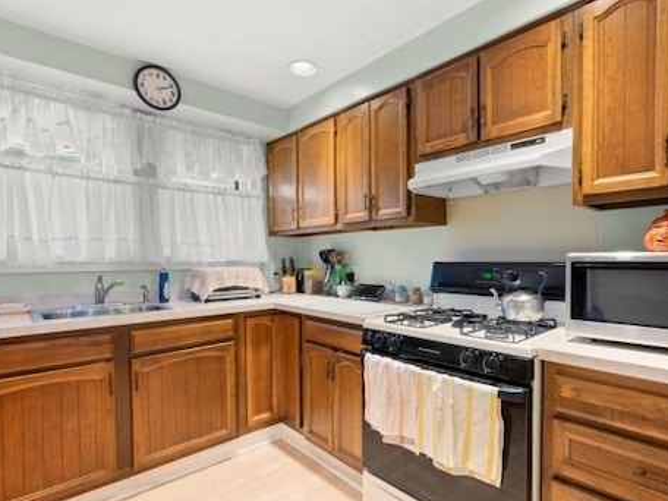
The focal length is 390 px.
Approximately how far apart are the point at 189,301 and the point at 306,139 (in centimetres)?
146

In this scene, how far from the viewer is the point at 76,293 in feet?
8.31

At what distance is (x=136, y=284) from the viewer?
2.74 metres

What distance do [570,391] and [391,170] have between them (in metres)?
1.50

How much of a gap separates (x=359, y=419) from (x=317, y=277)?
1370 mm

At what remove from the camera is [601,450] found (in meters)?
1.15

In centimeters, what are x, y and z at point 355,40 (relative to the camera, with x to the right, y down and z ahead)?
(13, -118, 221)

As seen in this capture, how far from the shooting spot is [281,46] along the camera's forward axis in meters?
2.28

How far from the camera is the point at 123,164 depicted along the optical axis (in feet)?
8.64

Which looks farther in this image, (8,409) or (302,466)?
(302,466)

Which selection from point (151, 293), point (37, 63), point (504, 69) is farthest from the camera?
point (151, 293)

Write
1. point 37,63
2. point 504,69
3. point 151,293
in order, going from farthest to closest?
1. point 151,293
2. point 37,63
3. point 504,69

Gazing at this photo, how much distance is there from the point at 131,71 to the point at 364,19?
144cm

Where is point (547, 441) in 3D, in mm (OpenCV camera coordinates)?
(753, 673, 1282)

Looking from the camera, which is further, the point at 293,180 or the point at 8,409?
the point at 293,180

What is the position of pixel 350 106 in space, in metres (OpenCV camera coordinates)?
(0.12, -0.95, 2.58)

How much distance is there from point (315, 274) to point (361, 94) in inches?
55.9

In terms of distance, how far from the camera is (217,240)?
10.1 feet

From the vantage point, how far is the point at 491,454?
134cm

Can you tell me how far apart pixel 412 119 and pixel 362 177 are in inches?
19.2

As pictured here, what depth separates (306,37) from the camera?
219 cm

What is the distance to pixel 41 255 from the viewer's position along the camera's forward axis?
235 cm

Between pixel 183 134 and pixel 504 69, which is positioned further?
pixel 183 134
